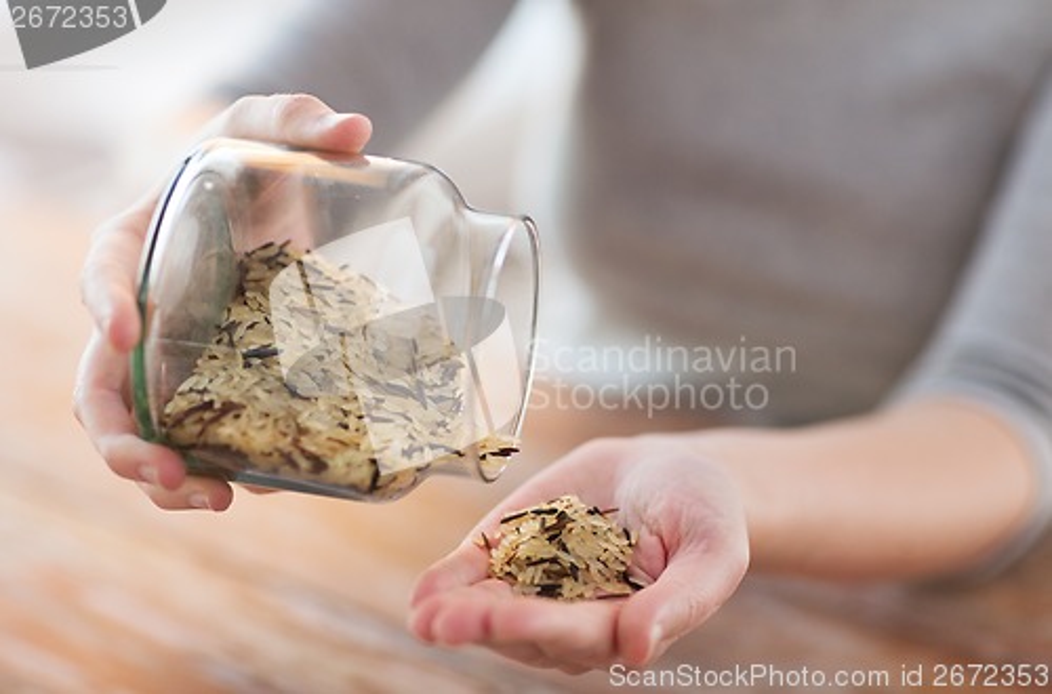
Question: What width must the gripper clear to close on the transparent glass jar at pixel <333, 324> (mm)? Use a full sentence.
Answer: The width of the transparent glass jar at pixel <333, 324> is 118 mm.

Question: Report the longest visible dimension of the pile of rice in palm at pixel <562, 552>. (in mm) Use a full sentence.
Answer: Based on the photo, the length of the pile of rice in palm at pixel <562, 552> is estimated at 56 mm.

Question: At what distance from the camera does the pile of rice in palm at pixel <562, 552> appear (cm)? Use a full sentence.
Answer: From the lens, the pile of rice in palm at pixel <562, 552> is about 72.4 cm away.

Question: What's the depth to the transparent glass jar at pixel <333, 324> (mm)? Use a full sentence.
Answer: The transparent glass jar at pixel <333, 324> appears at a camera distance of 671 mm.

